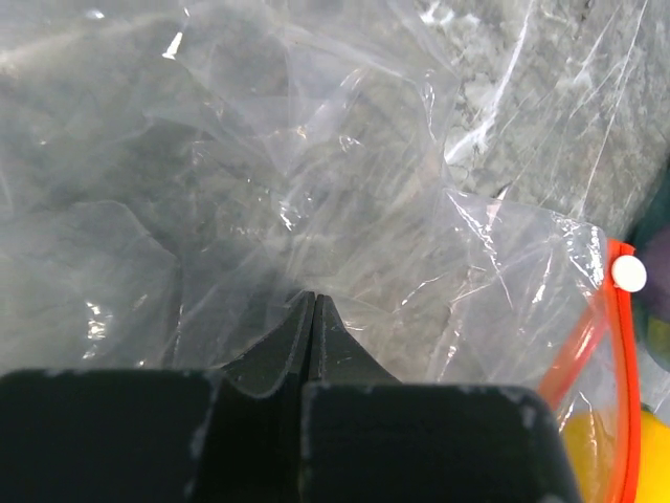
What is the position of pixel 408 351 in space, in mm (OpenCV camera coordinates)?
(36, 46, 194)

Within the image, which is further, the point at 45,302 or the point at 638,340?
the point at 638,340

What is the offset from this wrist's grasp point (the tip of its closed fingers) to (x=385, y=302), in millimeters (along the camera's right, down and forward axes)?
(28, 3, 27)

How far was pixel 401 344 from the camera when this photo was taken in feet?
0.620

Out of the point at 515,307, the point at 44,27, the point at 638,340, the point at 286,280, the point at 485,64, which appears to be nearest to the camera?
the point at 44,27

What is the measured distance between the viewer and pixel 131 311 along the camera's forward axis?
0.391ft

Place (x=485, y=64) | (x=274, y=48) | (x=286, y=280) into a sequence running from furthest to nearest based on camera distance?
(x=485, y=64)
(x=286, y=280)
(x=274, y=48)

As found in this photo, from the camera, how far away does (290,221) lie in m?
0.141

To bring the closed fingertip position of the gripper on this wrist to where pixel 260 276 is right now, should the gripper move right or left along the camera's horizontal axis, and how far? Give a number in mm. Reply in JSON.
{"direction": "left", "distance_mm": 19}

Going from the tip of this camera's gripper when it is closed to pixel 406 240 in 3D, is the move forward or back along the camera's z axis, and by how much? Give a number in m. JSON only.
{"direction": "forward", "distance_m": 0.025}

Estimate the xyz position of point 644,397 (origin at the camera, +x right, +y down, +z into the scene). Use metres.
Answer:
(0.329, 0.152, 0.429)

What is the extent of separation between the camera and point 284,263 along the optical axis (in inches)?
5.66

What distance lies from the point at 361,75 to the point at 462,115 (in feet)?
0.183

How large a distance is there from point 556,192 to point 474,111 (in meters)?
0.088

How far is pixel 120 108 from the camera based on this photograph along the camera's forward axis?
10.5cm

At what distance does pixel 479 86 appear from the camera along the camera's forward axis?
0.177 metres

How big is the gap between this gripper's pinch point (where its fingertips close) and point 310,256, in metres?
0.017

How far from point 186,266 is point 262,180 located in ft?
0.117

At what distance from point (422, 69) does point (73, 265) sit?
13.6cm

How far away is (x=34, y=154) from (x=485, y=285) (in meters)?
0.194

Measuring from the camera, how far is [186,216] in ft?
0.398

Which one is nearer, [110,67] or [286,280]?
[110,67]

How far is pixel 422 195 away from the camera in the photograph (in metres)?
0.173

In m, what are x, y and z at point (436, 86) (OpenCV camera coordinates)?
(0.041, -0.067, 0.163)

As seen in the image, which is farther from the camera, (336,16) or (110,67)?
(336,16)

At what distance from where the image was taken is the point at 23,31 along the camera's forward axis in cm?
9.1

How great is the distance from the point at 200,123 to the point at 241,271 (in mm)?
48
